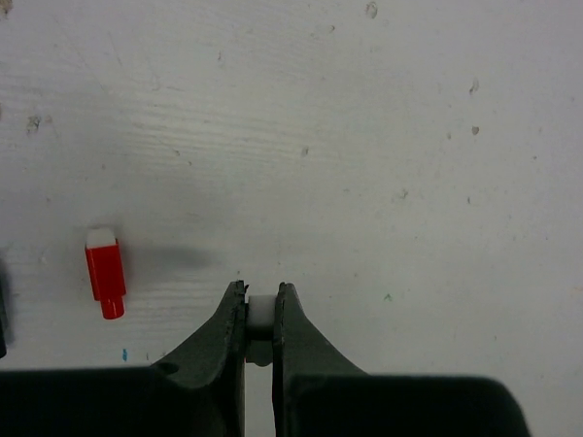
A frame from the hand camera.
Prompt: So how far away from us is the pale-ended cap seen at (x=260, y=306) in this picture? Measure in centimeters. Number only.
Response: 13

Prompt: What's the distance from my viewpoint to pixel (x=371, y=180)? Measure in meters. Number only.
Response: 0.22

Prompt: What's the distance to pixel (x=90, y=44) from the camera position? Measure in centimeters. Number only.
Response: 15

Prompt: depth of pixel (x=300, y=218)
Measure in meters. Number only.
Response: 0.21

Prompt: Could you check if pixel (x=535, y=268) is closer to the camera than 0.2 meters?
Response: No.

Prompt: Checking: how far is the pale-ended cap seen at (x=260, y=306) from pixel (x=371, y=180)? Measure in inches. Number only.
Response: 5

